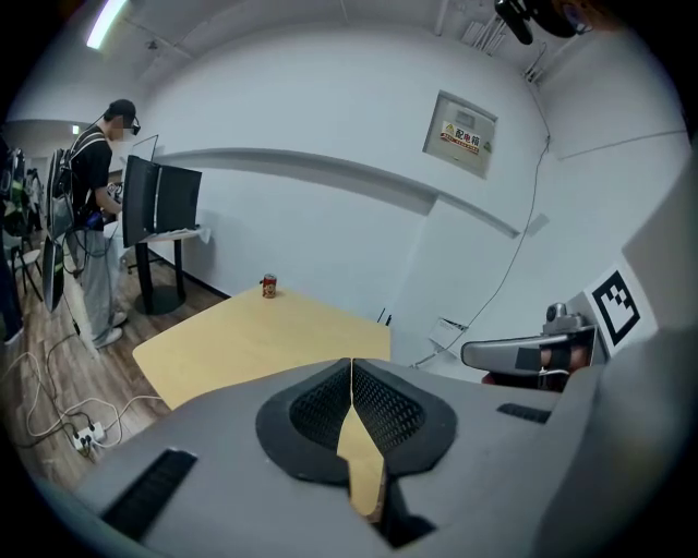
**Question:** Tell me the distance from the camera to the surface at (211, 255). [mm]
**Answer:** 1406 millimetres

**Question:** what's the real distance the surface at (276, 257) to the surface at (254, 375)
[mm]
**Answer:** 1128 millimetres

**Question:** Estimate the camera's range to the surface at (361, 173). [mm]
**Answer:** 1051 millimetres

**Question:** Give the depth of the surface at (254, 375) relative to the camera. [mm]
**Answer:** 312 millimetres

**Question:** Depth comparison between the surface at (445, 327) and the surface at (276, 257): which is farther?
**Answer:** The surface at (276, 257)

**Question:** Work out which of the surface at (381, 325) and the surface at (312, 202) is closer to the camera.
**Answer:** The surface at (381, 325)

